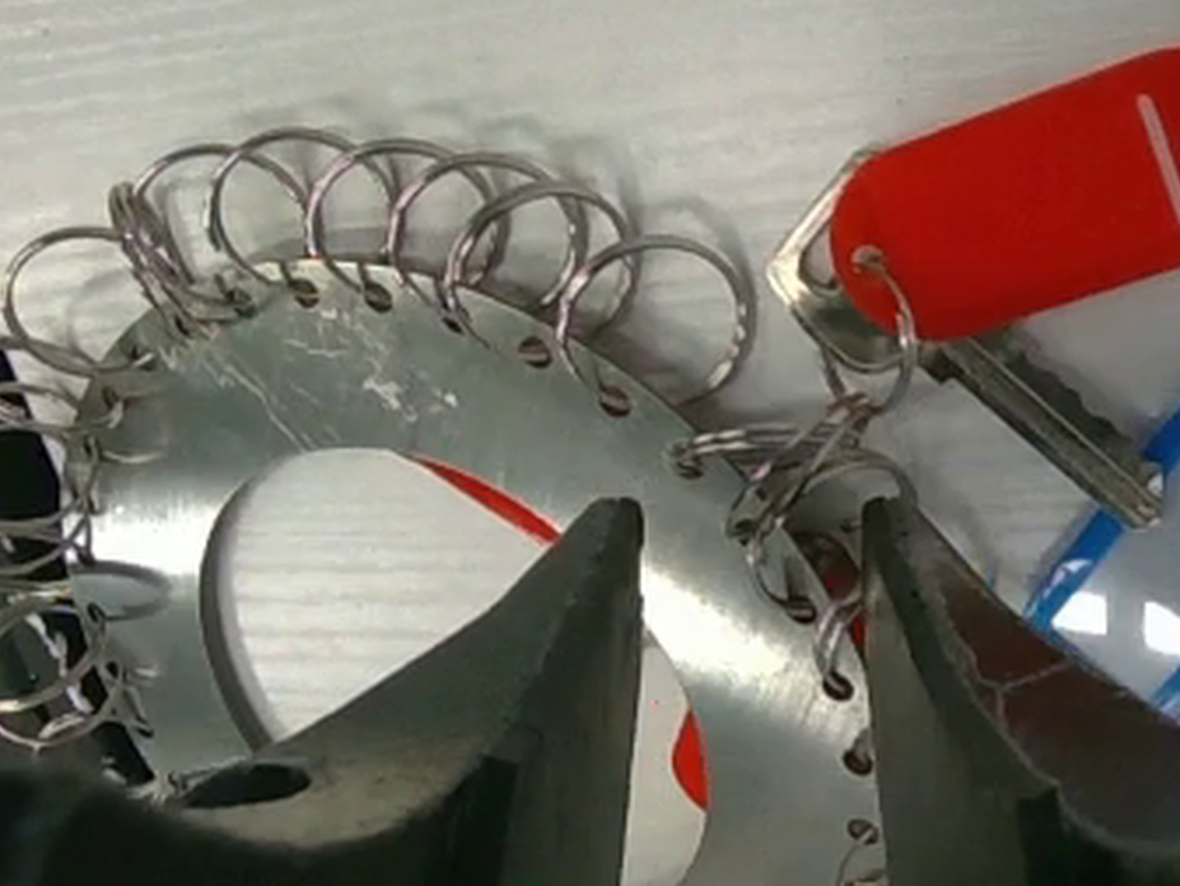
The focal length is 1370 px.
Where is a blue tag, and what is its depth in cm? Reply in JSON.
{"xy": [1157, 607], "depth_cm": 16.0}
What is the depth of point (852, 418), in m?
0.16
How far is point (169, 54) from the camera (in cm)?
17.3
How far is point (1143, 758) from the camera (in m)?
0.08
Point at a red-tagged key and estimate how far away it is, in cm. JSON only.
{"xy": [1139, 169], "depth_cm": 13.9}
